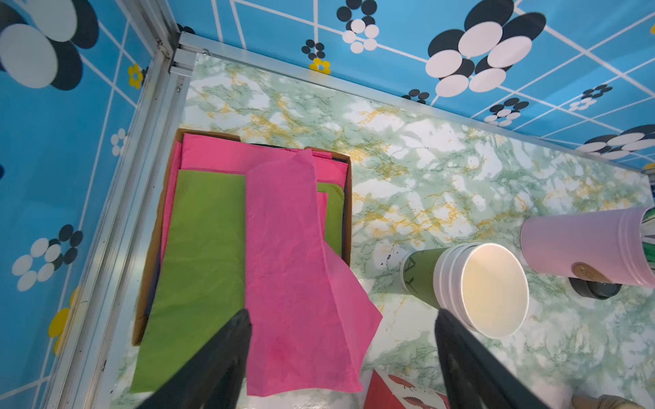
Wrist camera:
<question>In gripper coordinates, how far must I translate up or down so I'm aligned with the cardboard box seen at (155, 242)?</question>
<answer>6.2cm down</answer>
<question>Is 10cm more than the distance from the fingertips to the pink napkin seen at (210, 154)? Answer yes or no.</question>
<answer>no</answer>
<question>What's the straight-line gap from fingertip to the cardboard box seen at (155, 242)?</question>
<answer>about 23.6cm</answer>
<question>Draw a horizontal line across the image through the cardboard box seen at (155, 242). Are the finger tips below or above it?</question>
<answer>below</answer>
